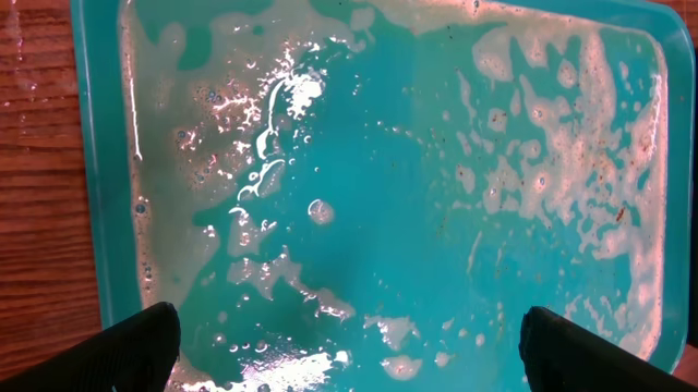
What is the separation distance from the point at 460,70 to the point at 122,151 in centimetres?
18.3

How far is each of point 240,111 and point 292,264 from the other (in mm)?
79

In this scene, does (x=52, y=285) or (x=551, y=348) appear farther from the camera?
(x=52, y=285)

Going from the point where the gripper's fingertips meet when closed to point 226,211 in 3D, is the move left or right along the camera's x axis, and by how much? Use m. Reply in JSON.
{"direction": "left", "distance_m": 0.058}

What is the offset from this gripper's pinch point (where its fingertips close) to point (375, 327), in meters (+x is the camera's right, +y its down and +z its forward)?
(0.015, 0.040, 0.106)

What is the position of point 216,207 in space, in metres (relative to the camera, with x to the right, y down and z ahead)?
(-0.063, 0.005, 0.165)

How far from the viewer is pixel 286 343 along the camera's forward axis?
182 mm

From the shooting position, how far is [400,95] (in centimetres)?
19.8

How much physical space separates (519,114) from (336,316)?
173 mm

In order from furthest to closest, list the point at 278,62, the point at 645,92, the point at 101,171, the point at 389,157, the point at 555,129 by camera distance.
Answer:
the point at 645,92
the point at 555,129
the point at 389,157
the point at 278,62
the point at 101,171

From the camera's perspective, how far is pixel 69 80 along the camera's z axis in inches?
5.62

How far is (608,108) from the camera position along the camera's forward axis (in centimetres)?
26.5

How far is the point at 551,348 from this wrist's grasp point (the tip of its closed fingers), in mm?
50

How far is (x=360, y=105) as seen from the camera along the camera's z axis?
189mm

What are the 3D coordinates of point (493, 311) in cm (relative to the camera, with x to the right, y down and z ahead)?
(9.5, 7.6, 23.4)

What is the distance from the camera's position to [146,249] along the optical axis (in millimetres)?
155

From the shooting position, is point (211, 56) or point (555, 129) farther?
point (555, 129)

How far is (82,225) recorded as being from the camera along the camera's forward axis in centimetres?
14.7

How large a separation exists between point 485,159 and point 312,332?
0.481ft

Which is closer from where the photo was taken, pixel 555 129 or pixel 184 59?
pixel 184 59

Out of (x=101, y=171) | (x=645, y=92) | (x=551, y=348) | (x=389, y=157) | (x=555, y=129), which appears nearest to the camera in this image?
(x=551, y=348)

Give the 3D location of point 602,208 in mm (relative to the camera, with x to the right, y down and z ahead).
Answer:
(194, 9, 270)

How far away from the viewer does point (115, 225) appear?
14.5cm

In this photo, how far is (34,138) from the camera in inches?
5.50

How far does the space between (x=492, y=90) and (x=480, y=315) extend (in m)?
0.144

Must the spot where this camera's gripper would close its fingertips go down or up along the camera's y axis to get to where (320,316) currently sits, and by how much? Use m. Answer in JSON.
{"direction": "down", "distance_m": 0.030}

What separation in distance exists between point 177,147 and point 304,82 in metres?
0.068
